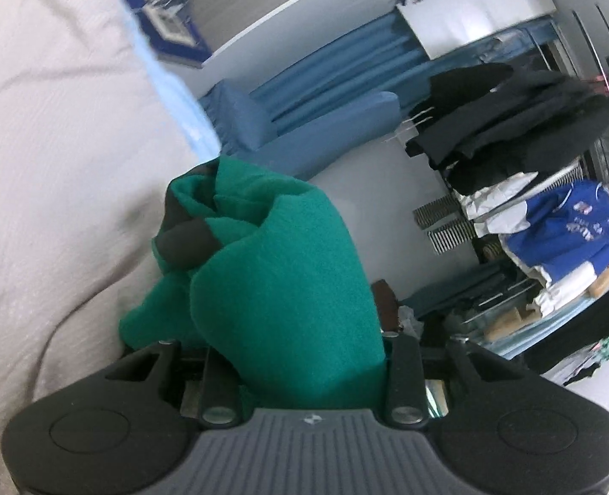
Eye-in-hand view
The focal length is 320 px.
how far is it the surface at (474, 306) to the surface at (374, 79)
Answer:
about 132.6 cm
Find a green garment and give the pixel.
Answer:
(281, 286)
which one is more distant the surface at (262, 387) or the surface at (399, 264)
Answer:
the surface at (399, 264)
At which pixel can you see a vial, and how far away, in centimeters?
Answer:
no vial visible
